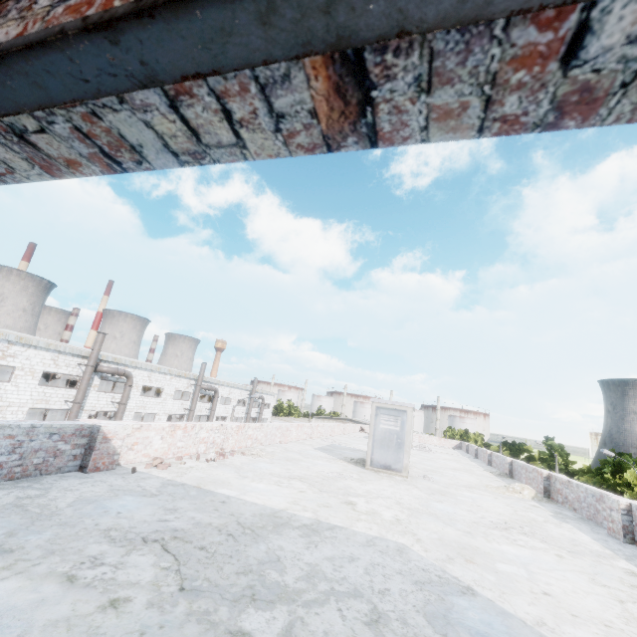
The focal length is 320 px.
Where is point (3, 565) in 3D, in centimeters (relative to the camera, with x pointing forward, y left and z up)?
(271, 269, -211)

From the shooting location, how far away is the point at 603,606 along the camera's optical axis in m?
3.72

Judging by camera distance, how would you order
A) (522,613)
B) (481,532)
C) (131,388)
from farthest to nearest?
1. (131,388)
2. (481,532)
3. (522,613)

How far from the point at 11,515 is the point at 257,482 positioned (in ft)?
13.2

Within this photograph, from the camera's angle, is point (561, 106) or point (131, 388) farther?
point (131, 388)

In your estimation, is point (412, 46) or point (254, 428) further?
point (254, 428)

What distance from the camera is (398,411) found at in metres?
10.8

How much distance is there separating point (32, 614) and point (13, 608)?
0.16 m

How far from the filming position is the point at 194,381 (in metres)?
37.7

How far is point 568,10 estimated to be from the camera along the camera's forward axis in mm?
395

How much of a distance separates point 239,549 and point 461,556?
314 cm

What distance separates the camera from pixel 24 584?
253cm

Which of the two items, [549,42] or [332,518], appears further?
[332,518]

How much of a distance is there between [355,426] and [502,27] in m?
31.9

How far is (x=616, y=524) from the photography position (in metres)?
6.90

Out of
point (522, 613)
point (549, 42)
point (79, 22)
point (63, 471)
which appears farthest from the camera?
point (63, 471)

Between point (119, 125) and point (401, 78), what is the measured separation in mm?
594

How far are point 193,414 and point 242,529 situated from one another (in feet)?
115

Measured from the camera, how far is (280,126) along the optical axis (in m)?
0.63

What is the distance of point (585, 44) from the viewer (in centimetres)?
43

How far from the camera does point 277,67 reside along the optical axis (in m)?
0.52

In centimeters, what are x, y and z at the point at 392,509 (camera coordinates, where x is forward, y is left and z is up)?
(638, -149, -382)

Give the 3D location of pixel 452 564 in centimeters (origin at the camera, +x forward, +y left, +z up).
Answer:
(420, -176, -324)
